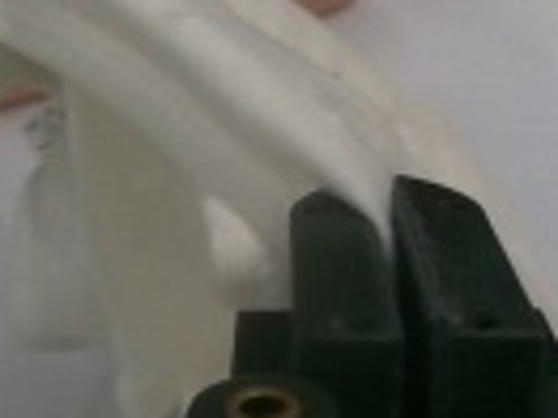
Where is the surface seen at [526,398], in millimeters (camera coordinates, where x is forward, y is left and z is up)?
(73, -20, -15)

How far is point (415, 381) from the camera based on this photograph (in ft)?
0.265

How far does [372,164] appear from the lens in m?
0.116

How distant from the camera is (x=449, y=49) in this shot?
450 mm

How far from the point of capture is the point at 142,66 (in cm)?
13.0

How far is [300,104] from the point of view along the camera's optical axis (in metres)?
0.119

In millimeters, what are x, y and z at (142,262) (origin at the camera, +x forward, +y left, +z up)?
(157, 23, -9)

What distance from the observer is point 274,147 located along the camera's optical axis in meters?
0.118

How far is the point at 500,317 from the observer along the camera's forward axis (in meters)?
0.078

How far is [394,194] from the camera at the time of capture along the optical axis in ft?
0.365

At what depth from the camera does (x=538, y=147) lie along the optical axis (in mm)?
394

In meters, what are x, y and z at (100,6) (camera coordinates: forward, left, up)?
(0.132, 0.025, 0.029)
